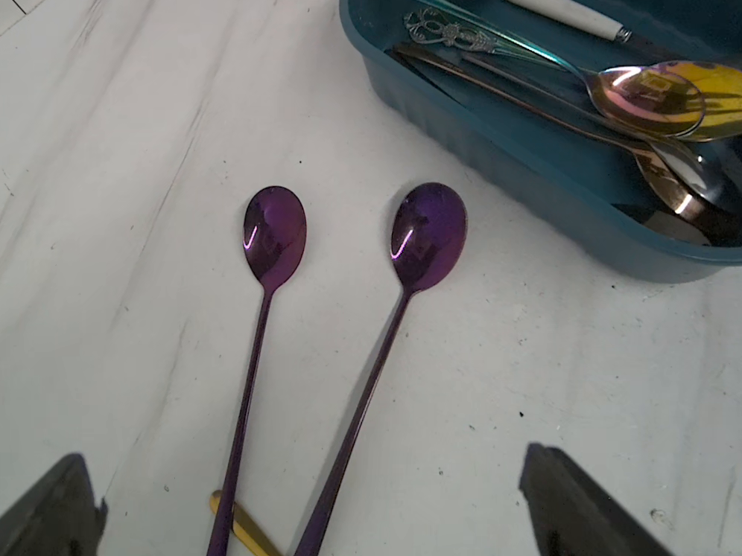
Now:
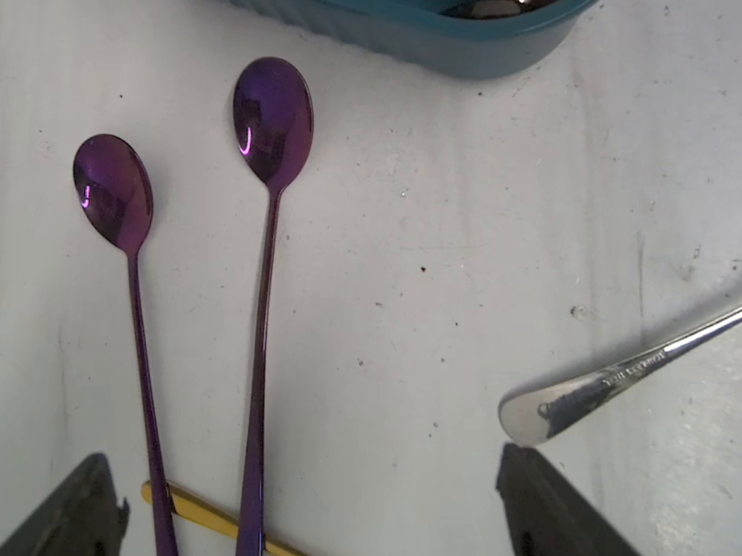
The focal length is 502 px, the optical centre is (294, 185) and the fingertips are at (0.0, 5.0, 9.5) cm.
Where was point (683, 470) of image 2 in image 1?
out of view
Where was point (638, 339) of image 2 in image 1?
out of view
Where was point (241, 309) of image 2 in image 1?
[347, 377]
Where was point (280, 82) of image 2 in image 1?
[446, 208]
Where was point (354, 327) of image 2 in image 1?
[443, 437]
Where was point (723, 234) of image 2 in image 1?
out of view
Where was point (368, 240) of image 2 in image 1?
[478, 368]
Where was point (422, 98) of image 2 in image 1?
[560, 268]
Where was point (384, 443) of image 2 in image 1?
[441, 554]
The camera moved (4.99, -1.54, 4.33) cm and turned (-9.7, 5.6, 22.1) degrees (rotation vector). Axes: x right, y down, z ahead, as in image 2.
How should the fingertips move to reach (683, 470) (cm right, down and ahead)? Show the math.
Match in image 1: out of view, so can't triangulate
Depth ~ 17.3 cm
Right of the camera ~ 13.4 cm
Down from the camera ~ 9.3 cm
Offset = (right, down, depth) - fingertips = (13.4, 9.3, 17.3) - (0.0, 5.0, 9.5) = (13.4, 4.3, 7.8) cm
Is that point where the fingertips would close? no
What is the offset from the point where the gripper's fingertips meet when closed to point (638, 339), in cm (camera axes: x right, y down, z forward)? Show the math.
Match in image 1: out of view, so can't triangulate
Depth ~ 18.3 cm
Right of the camera ~ 12.5 cm
Down from the camera ~ 5.3 cm
Offset = (right, down, depth) - fingertips = (12.5, 5.3, 18.3) - (0.0, 5.0, 9.5) = (12.5, 0.3, 8.8) cm
Is that point where the fingertips would close? no
